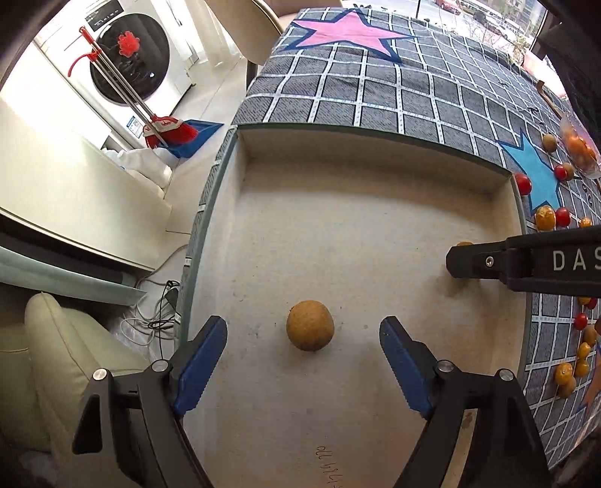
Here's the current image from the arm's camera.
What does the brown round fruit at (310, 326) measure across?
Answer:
2.5cm
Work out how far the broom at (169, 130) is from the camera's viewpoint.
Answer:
69.0cm
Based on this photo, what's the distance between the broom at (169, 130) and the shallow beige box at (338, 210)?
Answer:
88.8cm
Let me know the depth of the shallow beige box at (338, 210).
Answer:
15.0cm
